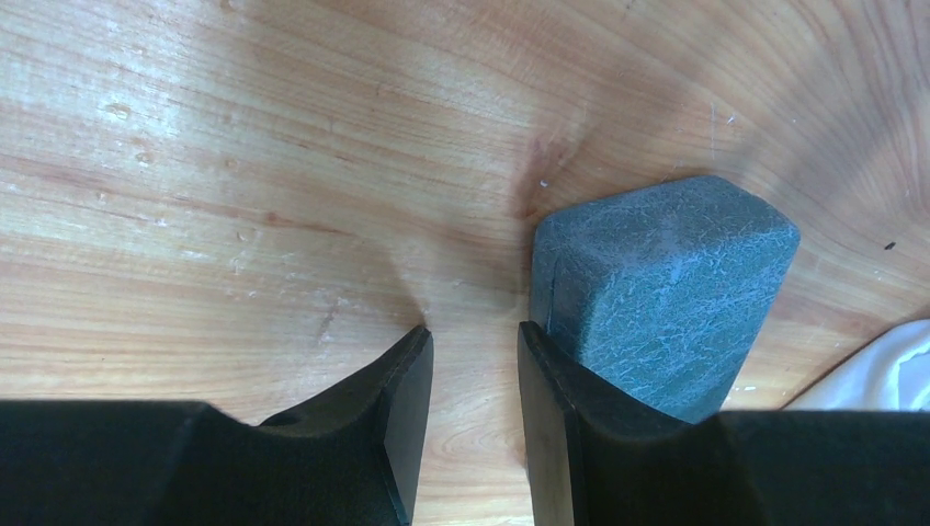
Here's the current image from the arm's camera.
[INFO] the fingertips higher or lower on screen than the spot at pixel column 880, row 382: higher
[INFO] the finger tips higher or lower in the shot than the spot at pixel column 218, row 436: higher
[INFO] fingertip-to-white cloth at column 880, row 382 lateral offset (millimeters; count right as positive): +222
